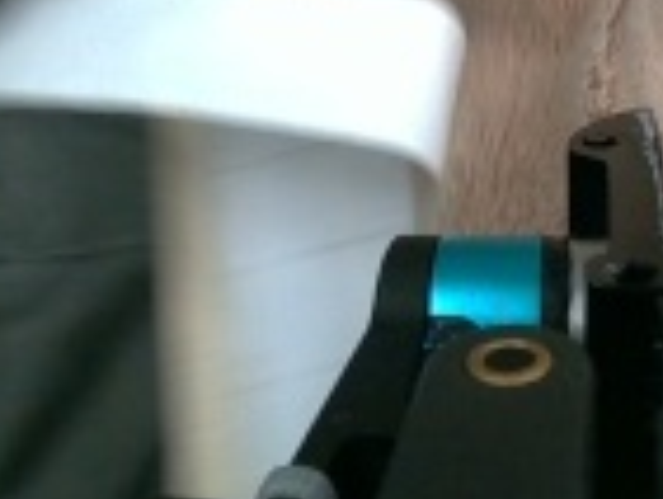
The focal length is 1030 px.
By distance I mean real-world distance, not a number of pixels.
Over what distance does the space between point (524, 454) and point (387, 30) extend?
11.7 cm

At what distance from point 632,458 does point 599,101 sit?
0.282ft

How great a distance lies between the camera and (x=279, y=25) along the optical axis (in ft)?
0.566

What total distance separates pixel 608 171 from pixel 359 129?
0.227 feet

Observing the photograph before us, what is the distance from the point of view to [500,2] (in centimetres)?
17.1

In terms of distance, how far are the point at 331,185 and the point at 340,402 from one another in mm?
95

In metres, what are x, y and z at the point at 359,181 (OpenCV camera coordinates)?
(0.005, -0.011, 0.168)

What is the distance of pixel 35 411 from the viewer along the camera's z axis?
0.872 feet

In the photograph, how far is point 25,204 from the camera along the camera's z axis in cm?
29.4

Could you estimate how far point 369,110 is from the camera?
16.2 cm

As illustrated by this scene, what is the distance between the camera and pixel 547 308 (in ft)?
0.268

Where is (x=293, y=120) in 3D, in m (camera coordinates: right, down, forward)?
(-0.005, -0.020, 0.164)

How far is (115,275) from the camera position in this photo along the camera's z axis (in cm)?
28.1

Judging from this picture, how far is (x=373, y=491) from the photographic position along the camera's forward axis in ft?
0.248

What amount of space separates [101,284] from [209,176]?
0.372 feet

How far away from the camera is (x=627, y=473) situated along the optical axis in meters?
0.081

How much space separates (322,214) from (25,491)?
0.126 m

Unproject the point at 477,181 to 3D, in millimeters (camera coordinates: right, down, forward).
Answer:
(23, -11, 159)
